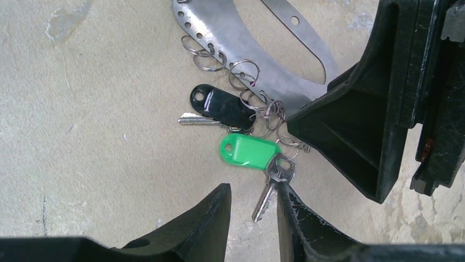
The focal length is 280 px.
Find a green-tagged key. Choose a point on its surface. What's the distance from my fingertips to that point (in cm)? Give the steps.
Where the fingertips would meet: at (254, 188), depth ≈ 14.8 cm
Green-tagged key: at (248, 151), depth ≈ 20.1 cm
Ahead = object depth - fingertip depth = 20.1 - 14.8 = 5.3 cm
Right of the fingertips ≈ -0.7 cm
Down from the fingertips ≈ -1.7 cm
Total distance = √(ahead² + right² + down²) = √(5.3² + (-0.7)² + (-1.7)²) = 5.6 cm
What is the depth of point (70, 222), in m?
0.160
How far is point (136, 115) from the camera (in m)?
0.179
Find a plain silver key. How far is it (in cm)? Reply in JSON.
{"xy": [279, 174], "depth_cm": 21.5}
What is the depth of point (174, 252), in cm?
6.1
